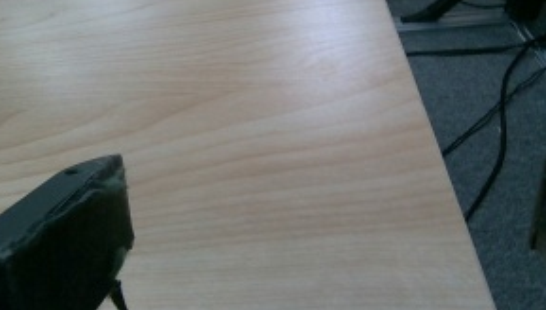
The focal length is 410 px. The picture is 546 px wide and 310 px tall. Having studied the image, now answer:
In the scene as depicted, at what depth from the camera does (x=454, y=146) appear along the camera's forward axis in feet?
3.33

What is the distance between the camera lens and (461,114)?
107.9 cm

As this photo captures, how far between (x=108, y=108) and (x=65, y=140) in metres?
0.03

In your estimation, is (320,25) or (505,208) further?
(505,208)

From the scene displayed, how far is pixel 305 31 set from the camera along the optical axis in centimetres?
23.3

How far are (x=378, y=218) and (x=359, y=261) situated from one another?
0.02 m

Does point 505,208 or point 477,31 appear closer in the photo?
point 505,208

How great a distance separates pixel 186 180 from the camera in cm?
17.2

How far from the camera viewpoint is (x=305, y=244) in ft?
0.48

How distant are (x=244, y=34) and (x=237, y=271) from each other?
144 mm

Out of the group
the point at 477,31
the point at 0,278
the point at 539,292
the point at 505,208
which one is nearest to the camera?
the point at 0,278

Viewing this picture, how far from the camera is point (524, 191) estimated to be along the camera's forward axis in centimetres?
90.3

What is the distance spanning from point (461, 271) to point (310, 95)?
0.337 ft

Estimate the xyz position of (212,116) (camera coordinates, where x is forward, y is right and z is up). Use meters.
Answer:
(0.195, -0.028, 0.018)

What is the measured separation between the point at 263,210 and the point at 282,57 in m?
0.10

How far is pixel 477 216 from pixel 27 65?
2.932 feet

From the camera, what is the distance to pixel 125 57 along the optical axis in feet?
0.77

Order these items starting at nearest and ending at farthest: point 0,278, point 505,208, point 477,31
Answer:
point 0,278 < point 505,208 < point 477,31

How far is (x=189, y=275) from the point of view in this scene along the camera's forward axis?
144mm

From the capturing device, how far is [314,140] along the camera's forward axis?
17.8cm

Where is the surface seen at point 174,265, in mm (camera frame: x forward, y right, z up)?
(147, -34, -39)

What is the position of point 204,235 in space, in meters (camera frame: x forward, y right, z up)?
(0.154, -0.025, -0.030)
